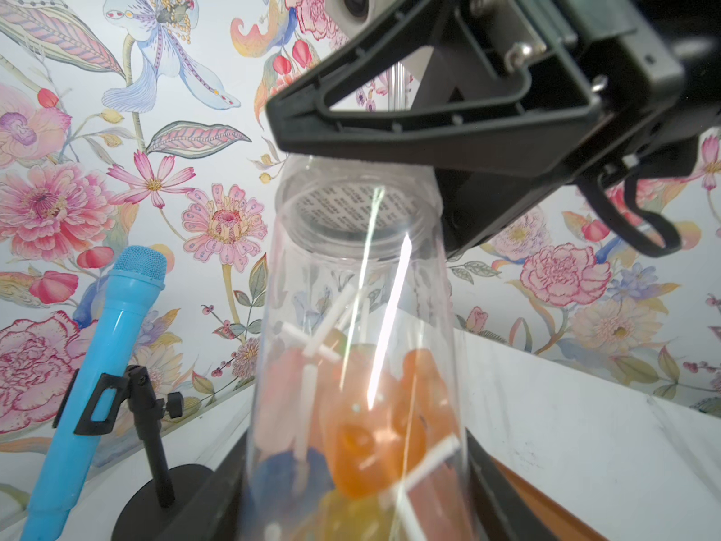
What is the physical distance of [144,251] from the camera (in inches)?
12.04

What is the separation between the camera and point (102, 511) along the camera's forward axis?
37.4 centimetres

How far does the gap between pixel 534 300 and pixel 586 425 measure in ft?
0.908

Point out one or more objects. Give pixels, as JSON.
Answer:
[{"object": "candies", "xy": [368, 436]}]

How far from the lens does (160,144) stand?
441 mm

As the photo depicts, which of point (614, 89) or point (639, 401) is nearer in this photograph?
point (614, 89)

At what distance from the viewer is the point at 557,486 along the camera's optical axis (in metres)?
0.392

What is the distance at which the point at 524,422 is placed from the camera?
486 mm

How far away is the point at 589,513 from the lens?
0.363 meters

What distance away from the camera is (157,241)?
45.8 centimetres

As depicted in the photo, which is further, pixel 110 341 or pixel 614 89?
pixel 110 341

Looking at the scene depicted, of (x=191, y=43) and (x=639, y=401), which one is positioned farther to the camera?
(x=639, y=401)

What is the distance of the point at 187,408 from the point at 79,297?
0.245 m

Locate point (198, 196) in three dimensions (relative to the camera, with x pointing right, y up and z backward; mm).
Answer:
(-266, 113, -491)

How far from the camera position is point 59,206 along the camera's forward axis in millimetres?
372

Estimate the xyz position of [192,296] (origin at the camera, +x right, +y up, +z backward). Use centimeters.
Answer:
(-28.4, -4.1, -51.1)

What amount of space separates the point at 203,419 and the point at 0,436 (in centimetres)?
23.0

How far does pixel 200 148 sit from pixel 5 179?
22.4 centimetres
